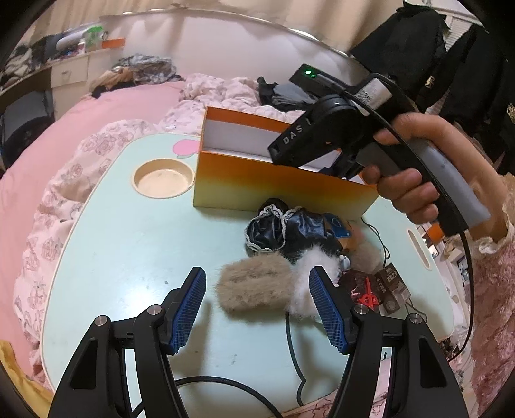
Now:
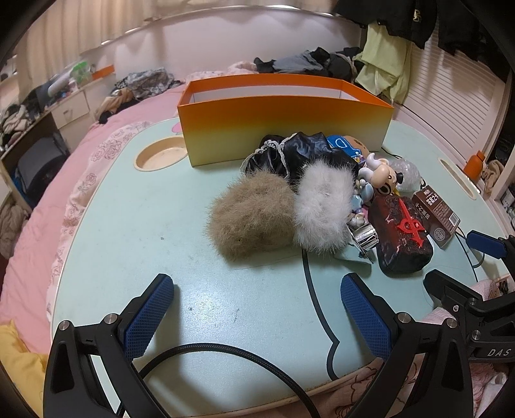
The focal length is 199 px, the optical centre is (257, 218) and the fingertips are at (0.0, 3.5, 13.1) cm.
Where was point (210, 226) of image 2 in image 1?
[218, 286]
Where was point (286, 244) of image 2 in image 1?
[277, 308]
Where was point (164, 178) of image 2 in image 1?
[163, 212]
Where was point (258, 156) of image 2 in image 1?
[262, 220]
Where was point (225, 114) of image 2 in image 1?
[243, 172]
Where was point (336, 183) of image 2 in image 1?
[326, 270]
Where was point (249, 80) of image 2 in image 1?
[263, 123]
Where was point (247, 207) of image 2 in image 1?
[259, 285]
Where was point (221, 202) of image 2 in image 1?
[232, 270]
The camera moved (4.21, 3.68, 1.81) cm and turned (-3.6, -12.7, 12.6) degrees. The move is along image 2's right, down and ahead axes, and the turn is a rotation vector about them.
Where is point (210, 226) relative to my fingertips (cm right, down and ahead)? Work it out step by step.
Same point in image 1: (218, 286)
Lens distortion: small
With the camera's turn undone = (218, 286) rotated by (3.6, 12.7, -12.6) degrees = (276, 274)
Shift in x = 276 - 210 = 66 px
Pixels from centre = 276 - 257 = 19 px
Depth = (focal length · move right - pixels from centre · move ahead) / shift = (199 · 4.21 - 19 · 1.81) / 66 = (837.79 - 34.39) / 66 = 803.4 / 66 = 12.2 cm
Right of the camera = (x - centre x) · depth / focal length = (210 - 257) · 12.2 / 199 = -2.9 cm
Down from the camera = (y - centre y) · depth / focal length = (226 - 218) · 12.2 / 199 = 0.5 cm
Offset = (right, down, depth) - fingertips = (-2.9, 0.5, 12.2) - (0.0, 3.5, 13.1) = (-2.9, -3.0, -0.9) cm
If I closed now, would that point be between the fingertips? no
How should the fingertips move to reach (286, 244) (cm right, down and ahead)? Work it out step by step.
Same point in image 1: (277, 308)
Lens distortion: small
With the camera's turn undone = (277, 308) rotated by (3.6, 12.7, -12.6) degrees = (341, 287)
Shift in x = 341 - 286 = 55 px
Pixels from centre = 341 - 257 = 84 px
Depth = (focal length · move right - pixels from centre · move ahead) / shift = (199 · 4.21 - 84 · 1.81) / 55 = (837.79 - 152.04) / 55 = 685.75 / 55 = 12.5 cm
Right of the camera = (x - centre x) · depth / focal length = (286 - 257) · 12.5 / 199 = 1.8 cm
Down from the camera = (y - centre y) · depth / focal length = (244 - 218) · 12.5 / 199 = 1.6 cm
Offset = (right, down, depth) - fingertips = (1.8, 1.6, 12.5) - (0.0, 3.5, 13.1) = (1.8, -1.9, -0.6) cm
If I closed now, would that point be between the fingertips? no
